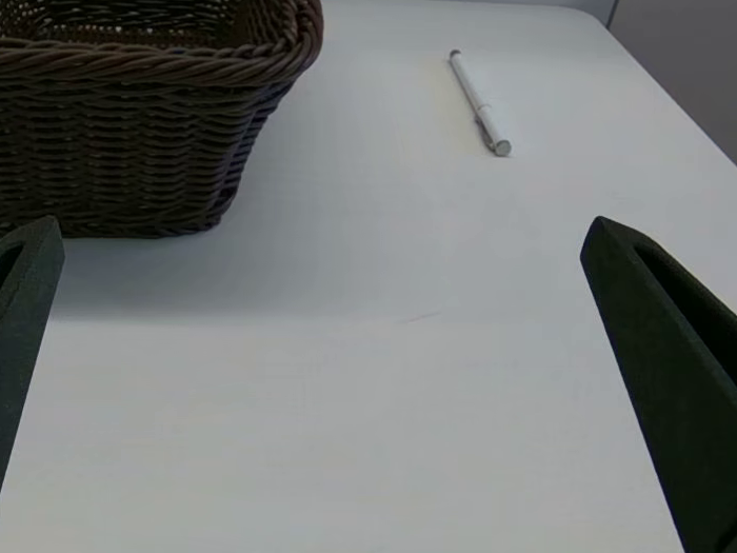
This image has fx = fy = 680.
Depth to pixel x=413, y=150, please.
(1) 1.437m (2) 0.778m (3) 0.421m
(3)

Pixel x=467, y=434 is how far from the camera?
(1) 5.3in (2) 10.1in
(2)

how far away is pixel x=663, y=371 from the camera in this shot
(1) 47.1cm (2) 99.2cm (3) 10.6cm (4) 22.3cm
(3)

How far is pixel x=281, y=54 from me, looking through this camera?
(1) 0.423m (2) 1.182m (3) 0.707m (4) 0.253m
(4)

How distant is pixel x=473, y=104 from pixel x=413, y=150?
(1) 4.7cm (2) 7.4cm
(2)

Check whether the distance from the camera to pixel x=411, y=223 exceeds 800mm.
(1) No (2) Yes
(1)

